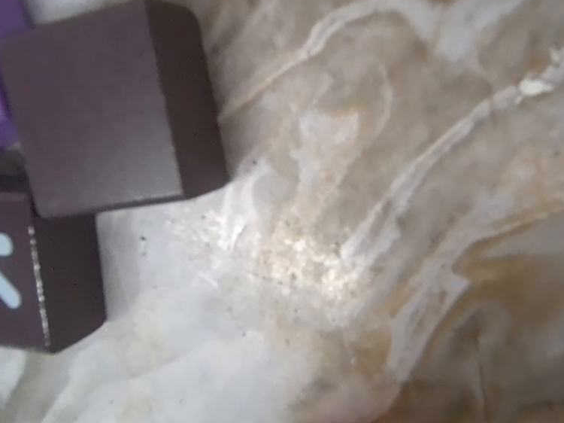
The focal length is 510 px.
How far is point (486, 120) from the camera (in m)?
0.081
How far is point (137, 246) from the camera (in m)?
0.101
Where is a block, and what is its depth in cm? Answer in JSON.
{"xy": [108, 84], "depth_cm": 7.9}
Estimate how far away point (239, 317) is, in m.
0.099
